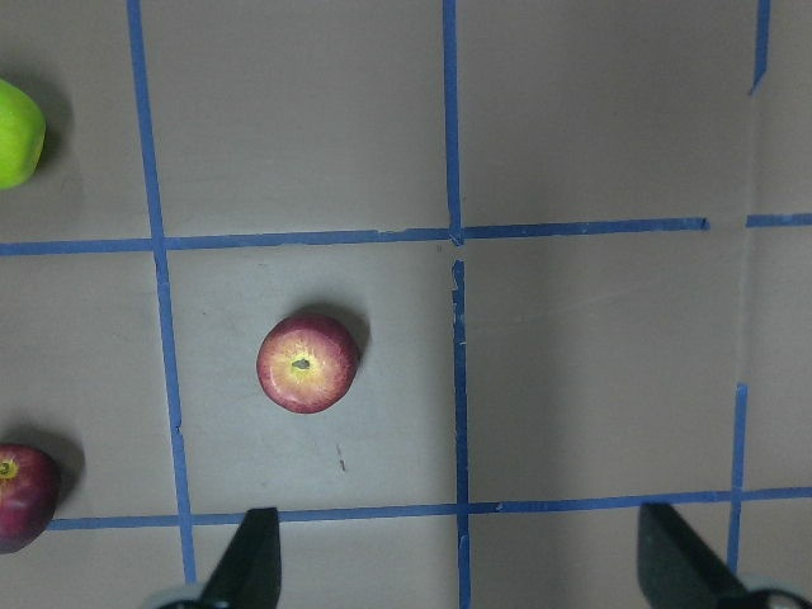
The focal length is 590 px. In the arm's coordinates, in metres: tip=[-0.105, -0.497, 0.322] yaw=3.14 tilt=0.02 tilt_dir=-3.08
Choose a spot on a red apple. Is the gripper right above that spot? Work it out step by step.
Red apple: at (308, 355)
Going straight down, the gripper lands at: (417, 332)
Gap right in the image ~ -0.081 m
Gap up in the image ~ -0.006 m
Image right, in the arm's axes = (cos(yaw), sin(yaw)) = (cos(3.14), sin(3.14)) = (-1.000, 0.002)
Image up, in the arm's axes = (-sin(yaw), cos(yaw)) = (-0.002, -1.000)
Move = gap right * image right + gap up * image up = -0.081 * (-1.000, 0.002) + (-0.006) * (-0.002, -1.000) = (0.081, 0.006) m
Goal = tip + move = (-0.105, -0.497) + (0.081, 0.006) = (-0.024, -0.491) m
Length of the move = sqrt(0.081**2 + 0.006**2) = 0.081 m
Lined up (within 0.02 m)? 0.081 >= 0.02, so no
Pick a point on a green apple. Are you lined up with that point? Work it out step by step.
Green apple: at (20, 114)
Going straight down, the gripper lands at: (417, 332)
Gap right in the image ~ -0.274 m
Gap up in the image ~ 0.169 m
Image right, in the arm's axes = (cos(yaw), sin(yaw)) = (cos(3.14), sin(3.14)) = (-1.000, 0.002)
Image up, in the arm's axes = (-sin(yaw), cos(yaw)) = (-0.002, -1.000)
Move = gap right * image right + gap up * image up = -0.274 * (-1.000, 0.002) + 0.169 * (-0.002, -1.000) = (0.274, -0.170) m
Goal = tip + move = (-0.105, -0.497) + (0.274, -0.170) = (0.169, -0.667) m
Length of the move = sqrt(0.274**2 + (-0.170)**2) = 0.322 m
Lined up (within 0.02 m)? 0.322 >= 0.02, so no
